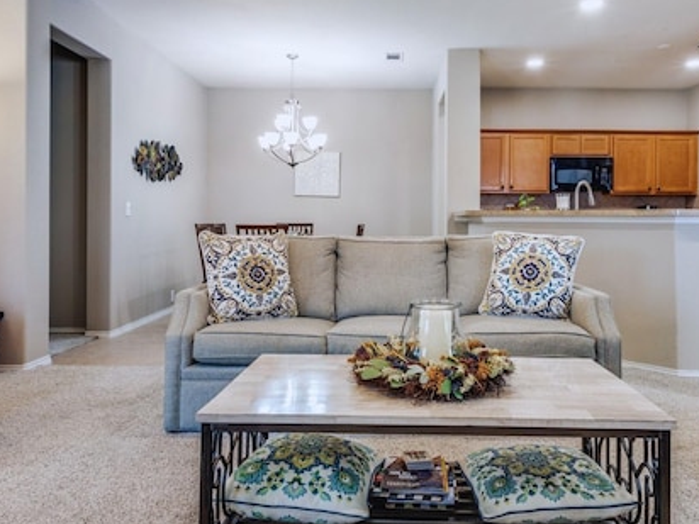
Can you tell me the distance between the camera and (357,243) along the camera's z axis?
11.7ft

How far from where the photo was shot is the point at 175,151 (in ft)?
22.9

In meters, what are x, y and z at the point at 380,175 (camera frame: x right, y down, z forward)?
(0.44, -1.18, 8.11)

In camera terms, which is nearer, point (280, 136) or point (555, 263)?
point (555, 263)

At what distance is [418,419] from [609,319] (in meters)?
1.72

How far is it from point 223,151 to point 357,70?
2.29 metres

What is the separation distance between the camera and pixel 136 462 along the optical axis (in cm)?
262

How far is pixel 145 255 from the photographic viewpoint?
6.21m

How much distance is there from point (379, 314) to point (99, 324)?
320cm

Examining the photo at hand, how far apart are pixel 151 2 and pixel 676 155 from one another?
631cm

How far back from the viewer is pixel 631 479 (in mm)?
1924

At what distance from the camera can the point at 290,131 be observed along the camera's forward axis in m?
6.60

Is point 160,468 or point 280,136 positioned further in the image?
point 280,136

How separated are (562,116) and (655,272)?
4.07m

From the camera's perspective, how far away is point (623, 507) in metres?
1.69

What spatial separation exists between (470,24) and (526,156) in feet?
8.97

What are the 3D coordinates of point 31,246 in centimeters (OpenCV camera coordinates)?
(-212, -11, 422)

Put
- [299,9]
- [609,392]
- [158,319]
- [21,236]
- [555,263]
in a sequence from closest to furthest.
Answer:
1. [609,392]
2. [555,263]
3. [21,236]
4. [299,9]
5. [158,319]

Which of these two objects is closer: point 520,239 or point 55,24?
point 520,239

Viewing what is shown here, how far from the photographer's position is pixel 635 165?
292 inches

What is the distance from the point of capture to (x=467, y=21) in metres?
5.05

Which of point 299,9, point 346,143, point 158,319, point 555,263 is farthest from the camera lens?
point 346,143

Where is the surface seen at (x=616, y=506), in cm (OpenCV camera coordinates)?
(76, 69, 169)
